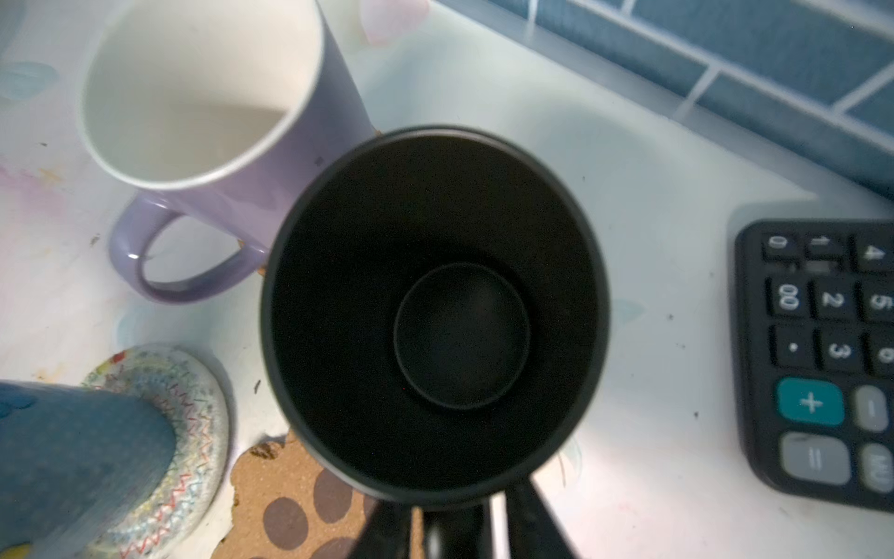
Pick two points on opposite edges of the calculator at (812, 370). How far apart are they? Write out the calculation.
True size ≈ 11.9 cm
Opposite edges: (812, 221), (812, 497)
Size in the image = 497 − 221 = 276 px
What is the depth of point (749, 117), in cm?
19.9
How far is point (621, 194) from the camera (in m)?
0.182
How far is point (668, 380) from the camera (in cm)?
16.0
